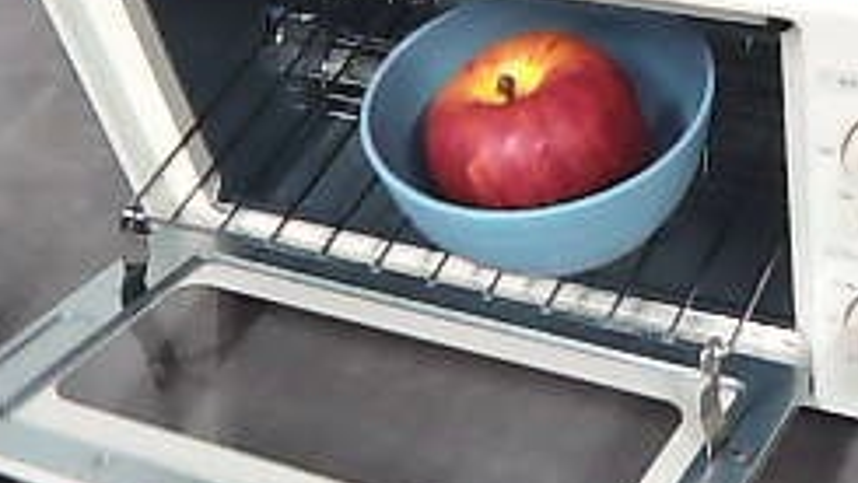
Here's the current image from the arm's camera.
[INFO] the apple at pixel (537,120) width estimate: 7.7 centimeters
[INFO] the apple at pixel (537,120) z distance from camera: 53.0 centimeters
